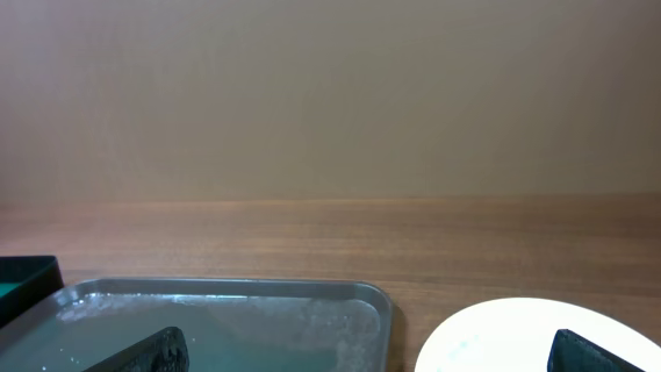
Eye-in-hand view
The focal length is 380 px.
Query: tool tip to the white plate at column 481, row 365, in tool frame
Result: 91 mm right; 171 mm down; 153 mm forward
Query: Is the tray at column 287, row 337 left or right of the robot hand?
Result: left
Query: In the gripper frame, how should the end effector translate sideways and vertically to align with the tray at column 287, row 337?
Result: 78 mm left; 188 mm down
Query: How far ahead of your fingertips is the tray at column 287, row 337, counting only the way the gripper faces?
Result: about 201 mm
